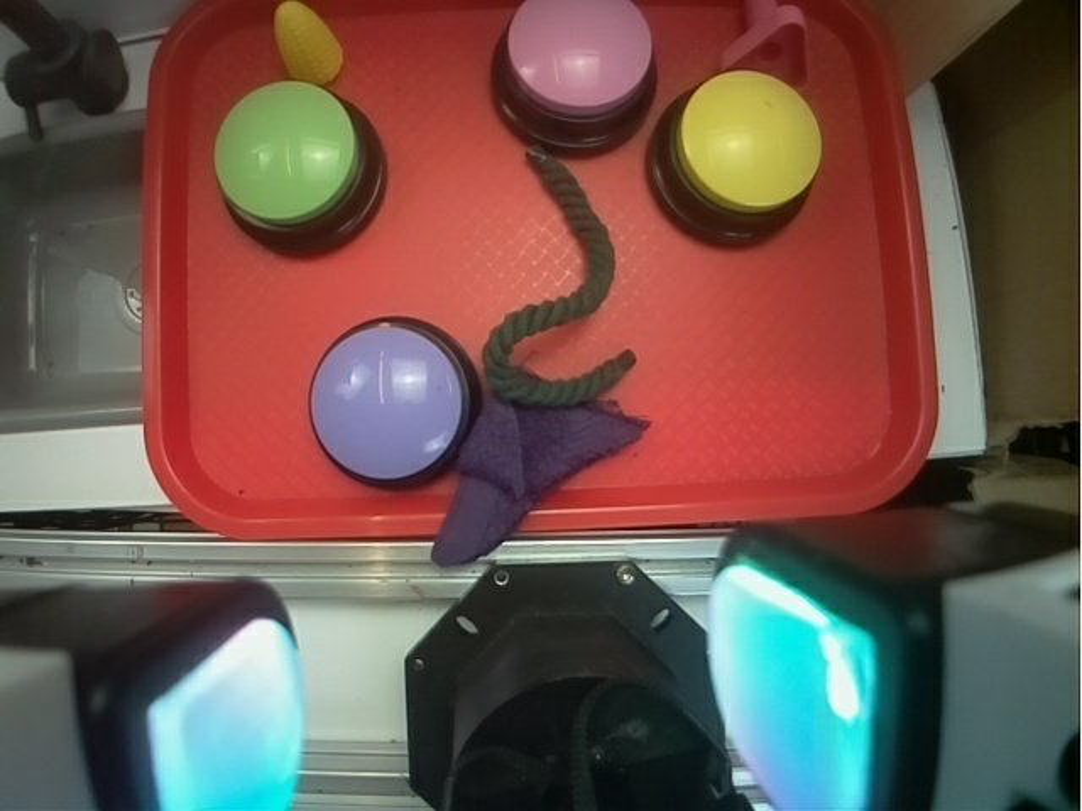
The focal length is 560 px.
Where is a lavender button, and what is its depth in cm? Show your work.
Location: (387, 397)
Edges: (349, 473), (436, 328)
Span in pixels = √((436 - 349)² + (473 - 328)²) = 169 px
Actual span ≈ 7.9 cm
Depth = focal length × actual span / span in pixels = 560 × 7.9 / 169 = 26.2 cm
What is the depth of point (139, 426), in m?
0.281
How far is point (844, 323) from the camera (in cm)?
29.3
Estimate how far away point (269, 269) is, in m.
0.284
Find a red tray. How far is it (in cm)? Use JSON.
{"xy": [761, 370], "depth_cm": 29.0}
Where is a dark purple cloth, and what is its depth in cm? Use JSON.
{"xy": [523, 457], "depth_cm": 26.4}
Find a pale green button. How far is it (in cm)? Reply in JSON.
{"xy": [286, 154], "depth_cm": 25.2}
